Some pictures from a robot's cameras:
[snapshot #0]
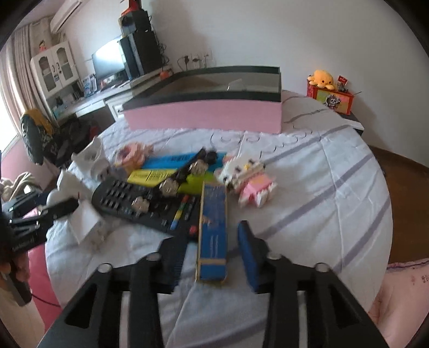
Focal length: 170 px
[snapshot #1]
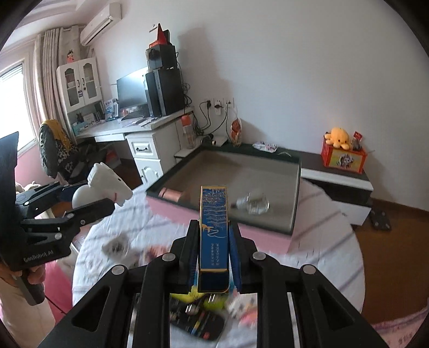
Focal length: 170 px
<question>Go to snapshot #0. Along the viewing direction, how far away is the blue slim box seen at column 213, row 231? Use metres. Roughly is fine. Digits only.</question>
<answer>0.11</answer>
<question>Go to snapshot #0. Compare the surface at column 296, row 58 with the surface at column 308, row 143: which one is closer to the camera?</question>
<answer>surface at column 308, row 143</answer>
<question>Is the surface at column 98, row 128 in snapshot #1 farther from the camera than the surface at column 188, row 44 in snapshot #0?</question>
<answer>Yes.</answer>
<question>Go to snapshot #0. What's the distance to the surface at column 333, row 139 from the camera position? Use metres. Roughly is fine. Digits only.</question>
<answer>0.19</answer>
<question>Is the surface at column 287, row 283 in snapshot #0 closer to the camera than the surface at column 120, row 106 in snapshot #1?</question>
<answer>Yes.</answer>
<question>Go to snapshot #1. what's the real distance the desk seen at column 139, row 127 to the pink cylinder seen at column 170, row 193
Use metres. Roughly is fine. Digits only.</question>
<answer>0.90</answer>
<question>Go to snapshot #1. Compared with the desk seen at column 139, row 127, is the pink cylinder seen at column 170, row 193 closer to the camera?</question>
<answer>Yes.</answer>
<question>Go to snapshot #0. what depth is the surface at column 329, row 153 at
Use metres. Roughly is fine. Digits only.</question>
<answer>0.17</answer>
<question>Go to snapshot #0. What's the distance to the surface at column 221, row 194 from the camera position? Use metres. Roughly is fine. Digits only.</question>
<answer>0.13</answer>
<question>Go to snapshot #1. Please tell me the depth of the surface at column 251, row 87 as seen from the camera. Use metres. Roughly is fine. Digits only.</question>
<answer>1.10</answer>
